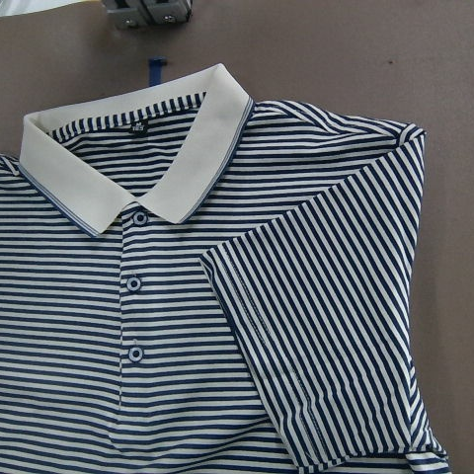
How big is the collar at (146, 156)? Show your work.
Real span ≈ 16.6 cm
Endpoints: (36, 186), (241, 132)
Apparent span = sqrt((241 - 36)^2 + (186 - 132)^2) = 212 px
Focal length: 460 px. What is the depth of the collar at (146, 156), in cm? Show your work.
Depth = focal length * real span / apparent span = 460 * 16.6 / 212 = 36.0 cm
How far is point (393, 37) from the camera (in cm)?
34.6
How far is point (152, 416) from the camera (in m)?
0.313
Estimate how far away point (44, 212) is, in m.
0.363
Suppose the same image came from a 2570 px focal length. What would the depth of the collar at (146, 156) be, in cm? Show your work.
Depth = focal length * real span / apparent span = 2570 * 16.6 / 212 = 201.2 cm
